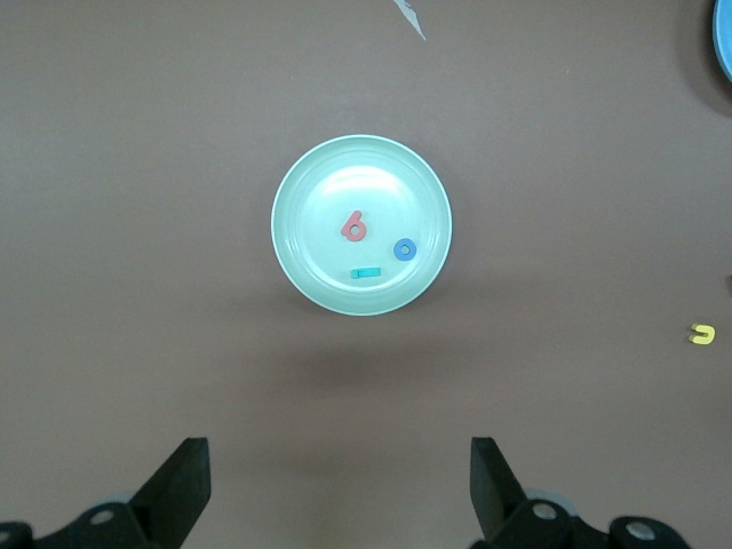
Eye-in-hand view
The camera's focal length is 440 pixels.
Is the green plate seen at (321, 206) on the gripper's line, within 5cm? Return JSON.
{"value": false}
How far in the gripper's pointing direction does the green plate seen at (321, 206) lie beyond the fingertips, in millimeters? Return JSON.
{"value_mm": 345}
